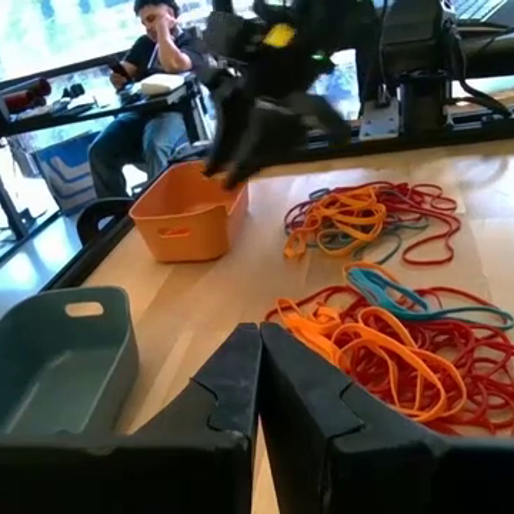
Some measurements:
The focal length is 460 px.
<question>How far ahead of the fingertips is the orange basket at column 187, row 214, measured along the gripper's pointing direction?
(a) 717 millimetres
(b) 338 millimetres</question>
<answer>b</answer>
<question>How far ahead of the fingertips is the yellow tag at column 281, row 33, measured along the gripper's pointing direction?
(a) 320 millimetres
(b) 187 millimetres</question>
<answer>a</answer>
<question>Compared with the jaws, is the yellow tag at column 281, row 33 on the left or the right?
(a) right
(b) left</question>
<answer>a</answer>
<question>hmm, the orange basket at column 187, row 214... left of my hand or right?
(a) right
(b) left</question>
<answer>b</answer>
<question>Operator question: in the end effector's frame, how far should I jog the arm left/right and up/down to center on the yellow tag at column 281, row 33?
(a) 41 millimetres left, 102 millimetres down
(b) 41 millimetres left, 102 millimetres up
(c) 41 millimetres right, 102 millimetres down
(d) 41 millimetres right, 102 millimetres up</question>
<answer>d</answer>
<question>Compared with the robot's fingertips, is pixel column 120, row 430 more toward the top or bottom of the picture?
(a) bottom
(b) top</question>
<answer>a</answer>
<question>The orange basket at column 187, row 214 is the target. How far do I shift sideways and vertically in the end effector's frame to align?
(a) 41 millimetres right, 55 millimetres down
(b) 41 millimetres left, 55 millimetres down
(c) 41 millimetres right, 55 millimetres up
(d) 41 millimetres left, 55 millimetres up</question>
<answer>b</answer>
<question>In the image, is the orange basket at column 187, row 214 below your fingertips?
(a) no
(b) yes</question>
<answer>a</answer>
